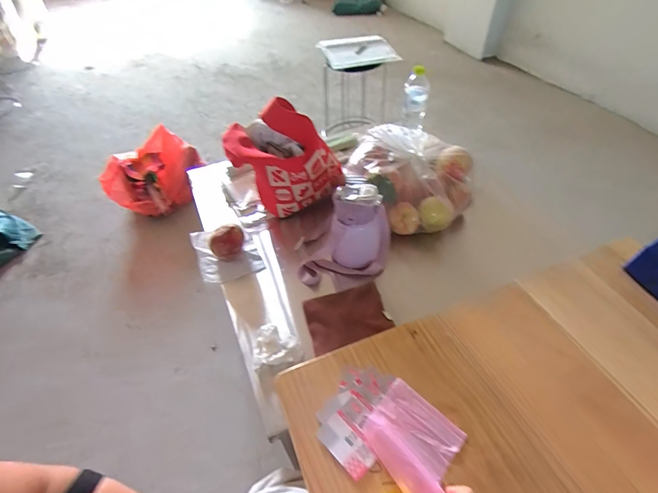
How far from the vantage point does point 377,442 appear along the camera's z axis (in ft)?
1.543

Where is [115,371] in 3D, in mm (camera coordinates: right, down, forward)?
(-721, 423, 1212)

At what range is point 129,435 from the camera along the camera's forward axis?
102.1cm

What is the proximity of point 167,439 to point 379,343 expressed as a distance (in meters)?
0.780

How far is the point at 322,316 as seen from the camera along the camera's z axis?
67.6 centimetres

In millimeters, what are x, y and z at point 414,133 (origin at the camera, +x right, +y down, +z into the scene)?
(199, -262, 835)

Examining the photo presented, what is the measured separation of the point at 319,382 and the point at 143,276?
122.6 cm

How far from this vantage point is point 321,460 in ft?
1.595

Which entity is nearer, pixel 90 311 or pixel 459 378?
pixel 459 378

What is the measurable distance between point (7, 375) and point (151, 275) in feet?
1.817

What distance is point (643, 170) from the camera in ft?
5.813

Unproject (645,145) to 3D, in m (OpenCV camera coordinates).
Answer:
(1.572, -0.505, 1.787)

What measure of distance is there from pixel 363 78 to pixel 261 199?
1147 mm

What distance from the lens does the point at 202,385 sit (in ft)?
3.632

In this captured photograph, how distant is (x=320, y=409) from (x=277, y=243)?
416 mm

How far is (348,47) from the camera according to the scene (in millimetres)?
1570

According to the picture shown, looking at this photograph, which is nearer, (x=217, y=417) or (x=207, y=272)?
(x=207, y=272)

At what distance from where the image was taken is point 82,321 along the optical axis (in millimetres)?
1384

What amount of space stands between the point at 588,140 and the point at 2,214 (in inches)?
120.61

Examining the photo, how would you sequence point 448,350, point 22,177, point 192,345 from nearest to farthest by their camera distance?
1. point 448,350
2. point 192,345
3. point 22,177

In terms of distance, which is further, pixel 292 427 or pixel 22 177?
pixel 22 177

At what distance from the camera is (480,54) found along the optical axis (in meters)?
2.428

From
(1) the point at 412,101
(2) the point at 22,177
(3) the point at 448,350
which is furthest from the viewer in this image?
(2) the point at 22,177
